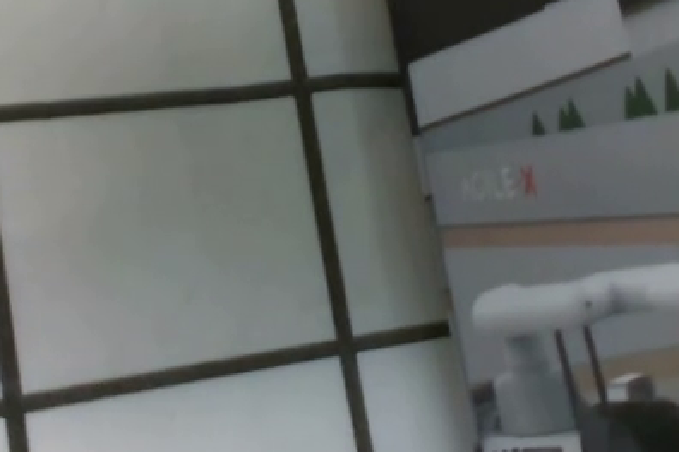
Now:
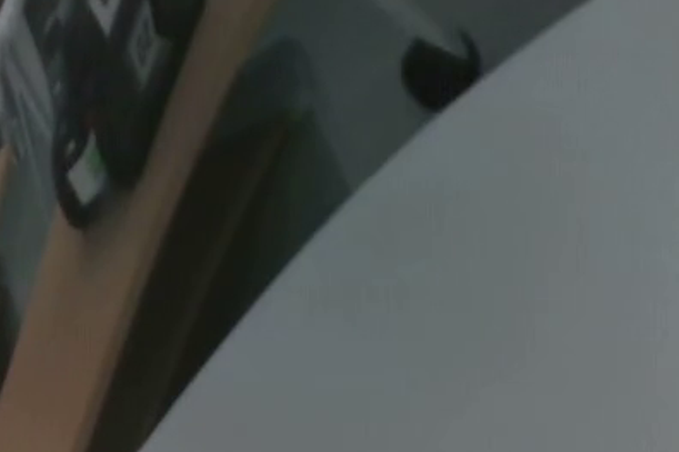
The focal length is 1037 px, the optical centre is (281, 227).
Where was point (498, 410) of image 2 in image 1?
out of view
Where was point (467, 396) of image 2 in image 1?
out of view
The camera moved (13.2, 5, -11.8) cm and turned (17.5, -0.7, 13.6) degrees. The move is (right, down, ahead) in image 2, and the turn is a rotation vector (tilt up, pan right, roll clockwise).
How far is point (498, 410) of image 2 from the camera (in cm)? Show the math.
In image 1: out of view, so can't triangulate
Depth ≈ 13.1 cm
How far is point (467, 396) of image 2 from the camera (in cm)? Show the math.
In image 1: out of view, so can't triangulate
Depth ≈ 13.4 cm
